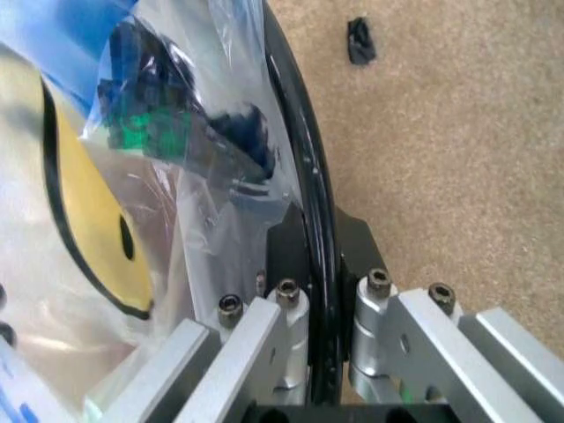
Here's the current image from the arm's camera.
Prompt: Compute the depth of the surface at [424, 238] in camera coordinates. Tell me briefly.
Response: Looks like 34.4 cm.

Prompt: Which has the larger depth value, the surface at [180, 92] or the surface at [328, 297]? Answer in a sentence.
Response: The more distant is the surface at [180, 92].

Prompt: What depth does the camera see the surface at [526, 165] at? Answer in a sentence.
Response: It's roughly 31.6 cm from the lens.

Prompt: What's the depth of the surface at [361, 96] in this frame? Tell me briefly.
Response: Maybe 38.8 cm.

Prompt: Please tell me the depth of the surface at [519, 254] as seen from the camera. Answer in a sentence.
Response: I'd estimate 31.0 cm.

Prompt: Estimate the camera's range to the surface at [516, 54]. Tell me briefly.
Response: 33.1 cm, roughly.

